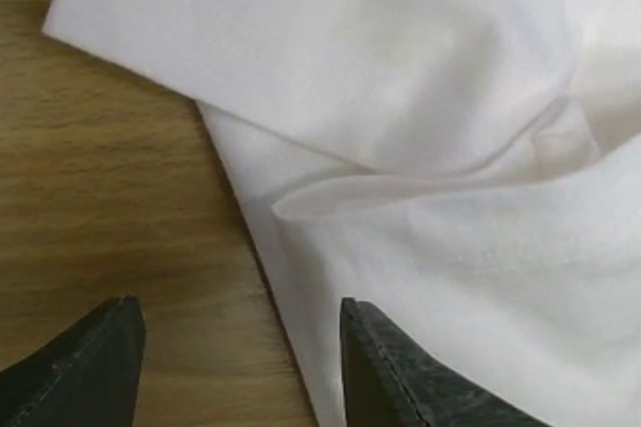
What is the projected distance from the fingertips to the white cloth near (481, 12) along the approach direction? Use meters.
0.060m
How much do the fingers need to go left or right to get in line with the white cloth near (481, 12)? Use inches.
2.1in to the right
